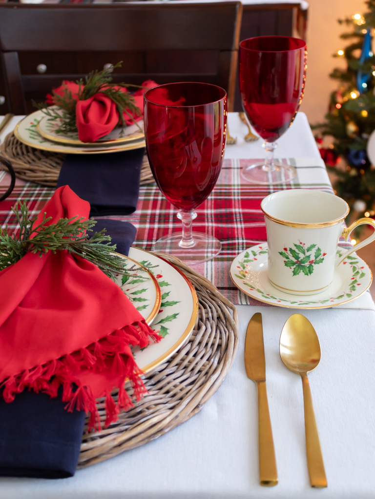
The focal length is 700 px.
At full length, the dinner plate at (45,144) measures close to 20.8 cm.
Of the dinner plate at (45,144) and the woven wicker charger at (174,378), the one sitting further away is the dinner plate.
